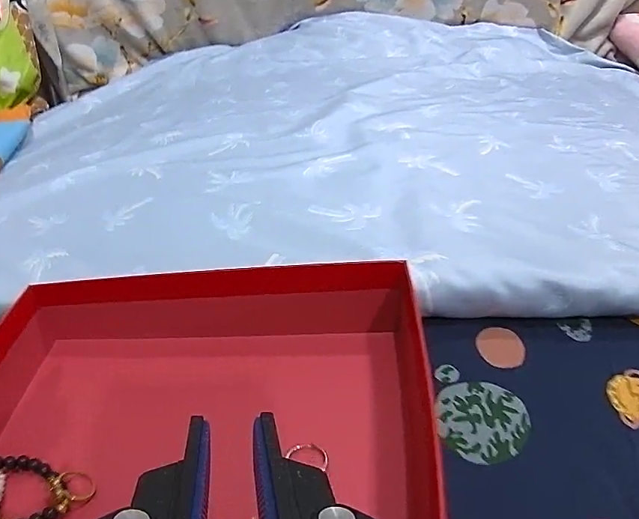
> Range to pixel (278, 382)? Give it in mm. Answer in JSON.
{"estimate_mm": 244}
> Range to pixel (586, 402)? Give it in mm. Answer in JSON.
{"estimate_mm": 215}
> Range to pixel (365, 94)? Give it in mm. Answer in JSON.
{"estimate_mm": 577}
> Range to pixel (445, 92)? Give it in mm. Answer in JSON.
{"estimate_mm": 593}
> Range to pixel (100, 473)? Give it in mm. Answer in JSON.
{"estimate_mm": 196}
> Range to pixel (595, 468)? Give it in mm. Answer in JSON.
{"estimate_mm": 181}
